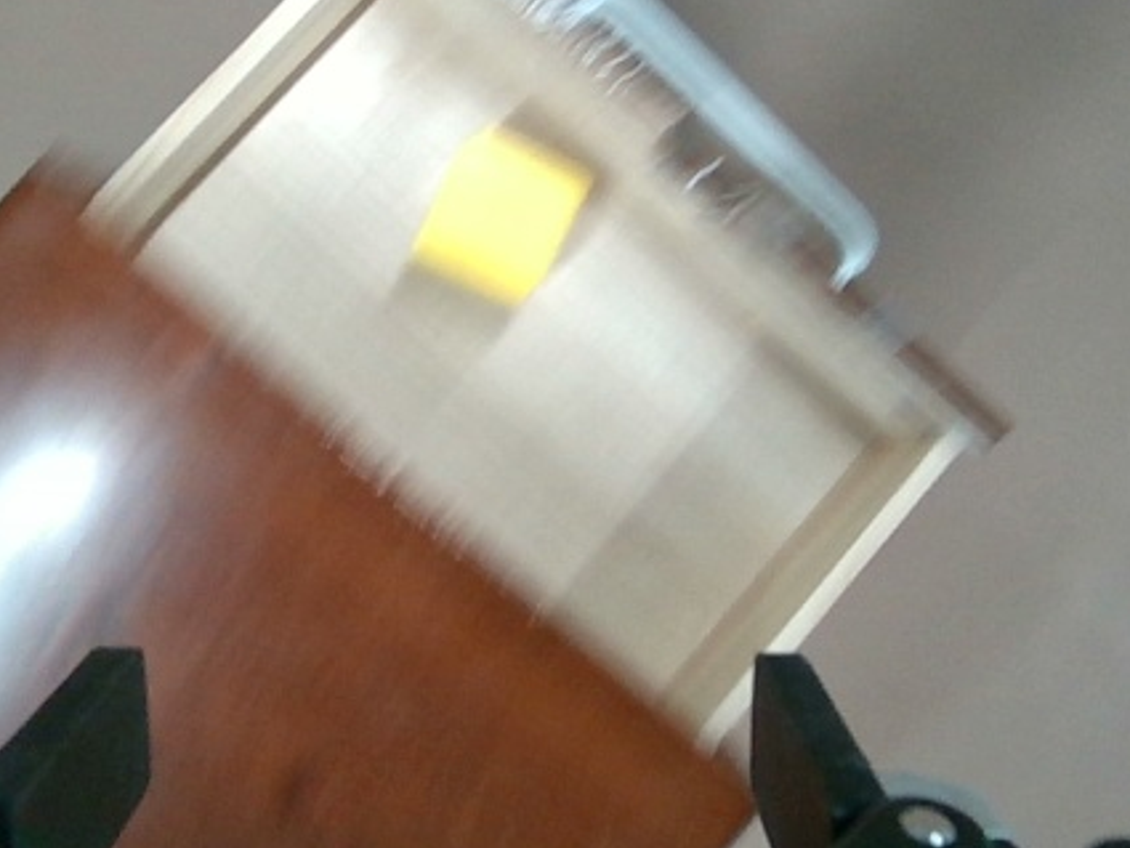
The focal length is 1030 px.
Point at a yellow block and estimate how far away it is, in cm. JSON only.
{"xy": [509, 200], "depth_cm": 41.1}
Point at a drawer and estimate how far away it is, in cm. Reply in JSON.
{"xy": [679, 439], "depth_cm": 46.8}
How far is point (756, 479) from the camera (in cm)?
47.2
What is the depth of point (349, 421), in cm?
45.3
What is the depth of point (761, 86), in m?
0.585
